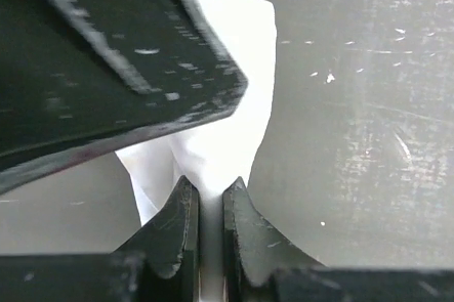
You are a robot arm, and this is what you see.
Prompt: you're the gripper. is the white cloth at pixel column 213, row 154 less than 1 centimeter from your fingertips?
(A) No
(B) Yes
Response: (A)

